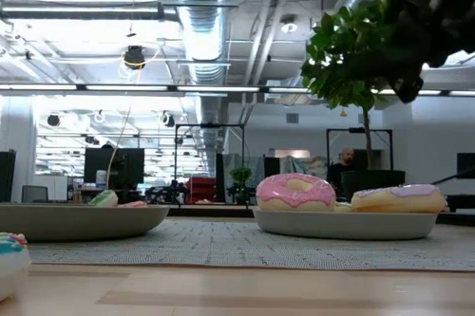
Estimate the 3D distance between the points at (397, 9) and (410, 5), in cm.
2.0
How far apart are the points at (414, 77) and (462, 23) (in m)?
0.068
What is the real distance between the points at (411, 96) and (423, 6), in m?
0.112
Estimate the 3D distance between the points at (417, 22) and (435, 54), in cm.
6.0
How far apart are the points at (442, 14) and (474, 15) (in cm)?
4.3
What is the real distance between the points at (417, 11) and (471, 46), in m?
0.076
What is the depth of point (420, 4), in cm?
37.2
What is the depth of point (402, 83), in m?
0.441
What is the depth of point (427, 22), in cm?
34.2
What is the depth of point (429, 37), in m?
0.335
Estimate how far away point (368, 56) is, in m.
0.376
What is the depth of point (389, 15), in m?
0.416
